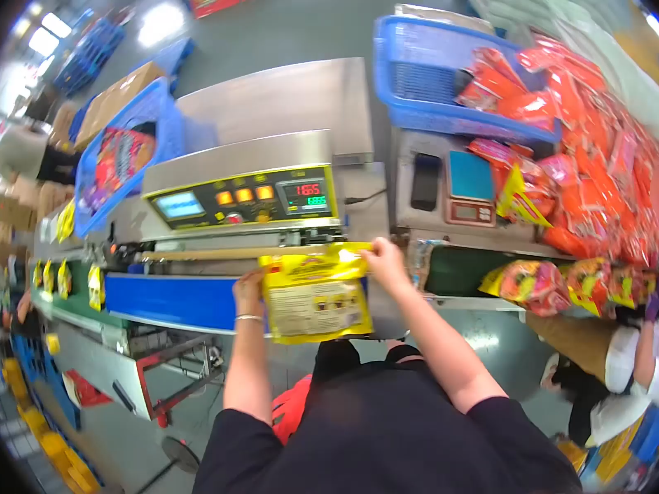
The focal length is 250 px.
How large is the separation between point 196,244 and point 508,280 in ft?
2.437

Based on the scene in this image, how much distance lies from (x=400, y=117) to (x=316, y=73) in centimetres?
73.7

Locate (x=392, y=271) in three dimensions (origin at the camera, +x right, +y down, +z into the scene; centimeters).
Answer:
(11.7, 4.6, 46.1)

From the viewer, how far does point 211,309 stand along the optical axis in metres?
0.931

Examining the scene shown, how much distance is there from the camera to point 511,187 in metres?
0.495

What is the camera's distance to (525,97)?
19.28 inches

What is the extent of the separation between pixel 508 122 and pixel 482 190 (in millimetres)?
228

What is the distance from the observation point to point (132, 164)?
0.597m

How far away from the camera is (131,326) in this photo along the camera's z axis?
81.6 centimetres

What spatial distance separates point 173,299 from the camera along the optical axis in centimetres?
90.8

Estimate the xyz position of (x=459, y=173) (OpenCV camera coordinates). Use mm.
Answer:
(377, -218, 651)

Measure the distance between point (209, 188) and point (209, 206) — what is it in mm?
43

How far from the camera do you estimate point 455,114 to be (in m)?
0.552

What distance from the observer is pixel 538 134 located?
0.504 metres

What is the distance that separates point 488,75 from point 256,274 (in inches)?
34.50

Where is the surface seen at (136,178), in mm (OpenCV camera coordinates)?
(-560, -197, 555)

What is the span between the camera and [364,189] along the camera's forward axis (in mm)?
729
